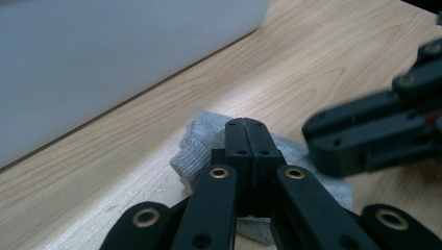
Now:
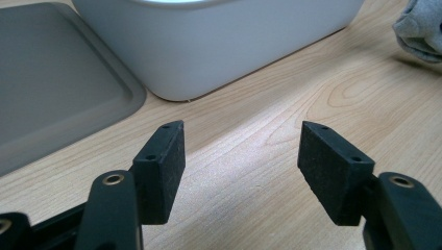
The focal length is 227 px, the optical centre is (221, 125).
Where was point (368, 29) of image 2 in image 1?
[285, 32]
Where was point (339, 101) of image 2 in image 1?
hidden
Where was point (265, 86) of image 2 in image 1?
[91, 155]
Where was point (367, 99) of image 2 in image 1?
hidden
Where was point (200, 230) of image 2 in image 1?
out of view
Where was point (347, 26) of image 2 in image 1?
[259, 28]
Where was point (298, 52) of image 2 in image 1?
[174, 78]
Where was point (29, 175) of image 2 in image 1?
out of view
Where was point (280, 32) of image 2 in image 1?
[103, 66]
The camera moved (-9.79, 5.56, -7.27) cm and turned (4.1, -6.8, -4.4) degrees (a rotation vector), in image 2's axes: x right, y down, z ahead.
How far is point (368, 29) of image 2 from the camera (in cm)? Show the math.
In image 1: (285, 32)
Lens distortion: small
With the camera's turn undone = (285, 32) rotated by (-4.1, 6.8, 4.4) degrees = (320, 53)
Shift in x = 320 - 368 = -48 px
Pixels from centre = 320 - 221 = 99 px
Depth = (focal length * move right - pixels from centre * move ahead) / shift = (227 * (-9.79) - 99 * (-7.27)) / (-48) = (-2222.33 - (-719.73)) / (-48) = -1502.6 / (-48) = 31.3 cm
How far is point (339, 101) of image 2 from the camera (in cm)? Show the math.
In image 1: hidden, so can't triangulate
Estimated depth ~ 19.9 cm
